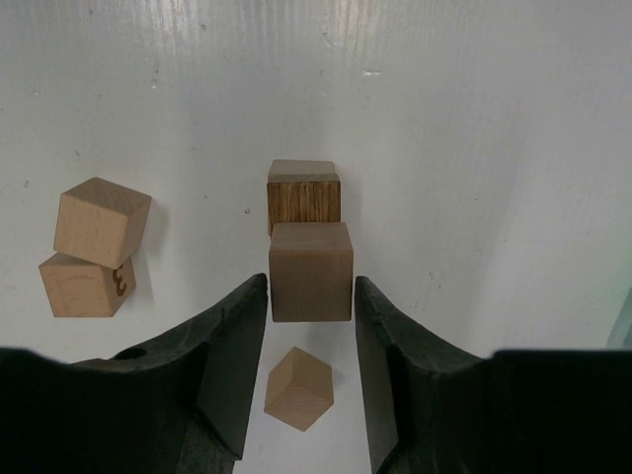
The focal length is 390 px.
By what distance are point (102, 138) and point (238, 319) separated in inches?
5.54

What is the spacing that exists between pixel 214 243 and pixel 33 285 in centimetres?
10.9

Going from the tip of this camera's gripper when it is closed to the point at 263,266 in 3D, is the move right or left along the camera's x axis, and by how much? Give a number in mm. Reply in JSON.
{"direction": "left", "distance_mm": 29}

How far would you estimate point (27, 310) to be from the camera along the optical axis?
0.224 m

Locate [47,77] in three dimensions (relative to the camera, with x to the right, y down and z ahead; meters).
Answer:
(-0.126, -0.072, 0.175)

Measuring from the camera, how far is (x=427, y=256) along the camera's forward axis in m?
0.220

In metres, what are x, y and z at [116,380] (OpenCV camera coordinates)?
(-0.024, 0.017, 0.044)

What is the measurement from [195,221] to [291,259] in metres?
0.092

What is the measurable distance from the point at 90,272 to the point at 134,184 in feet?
0.157

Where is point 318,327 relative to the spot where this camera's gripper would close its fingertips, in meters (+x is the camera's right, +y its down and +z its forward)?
(0.002, 0.038, 0.087)

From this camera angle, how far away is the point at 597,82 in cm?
18.5

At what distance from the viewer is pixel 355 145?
0.193 metres

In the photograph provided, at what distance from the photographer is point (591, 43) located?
178 millimetres

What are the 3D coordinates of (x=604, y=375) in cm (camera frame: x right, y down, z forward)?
(2.4, 1.2, 3.3)

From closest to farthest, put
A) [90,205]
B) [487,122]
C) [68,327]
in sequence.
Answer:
[90,205] < [487,122] < [68,327]

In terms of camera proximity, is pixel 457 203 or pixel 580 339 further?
pixel 580 339

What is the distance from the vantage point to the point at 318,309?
14.4cm

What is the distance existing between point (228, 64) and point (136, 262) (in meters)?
0.117

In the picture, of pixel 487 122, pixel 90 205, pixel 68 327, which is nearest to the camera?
pixel 90 205

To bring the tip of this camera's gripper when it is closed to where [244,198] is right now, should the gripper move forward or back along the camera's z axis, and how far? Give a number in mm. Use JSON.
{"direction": "forward", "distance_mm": 53}

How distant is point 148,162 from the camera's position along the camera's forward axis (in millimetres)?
193

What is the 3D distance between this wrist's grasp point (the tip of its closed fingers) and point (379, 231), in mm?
75

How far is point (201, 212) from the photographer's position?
0.204 meters

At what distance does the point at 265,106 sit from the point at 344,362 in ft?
0.531

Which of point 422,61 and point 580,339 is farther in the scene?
point 580,339

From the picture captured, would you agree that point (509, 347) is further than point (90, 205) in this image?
Yes

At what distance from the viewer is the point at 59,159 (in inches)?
7.49
